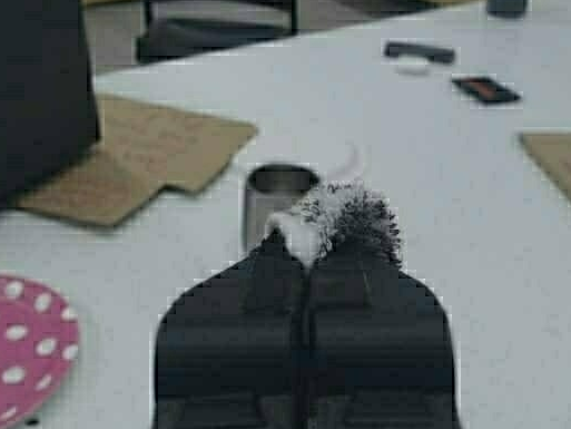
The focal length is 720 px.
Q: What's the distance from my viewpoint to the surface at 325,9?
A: 161.4 inches
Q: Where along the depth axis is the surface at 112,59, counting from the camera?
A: 133.4 inches
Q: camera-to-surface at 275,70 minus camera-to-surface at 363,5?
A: -120.0 inches
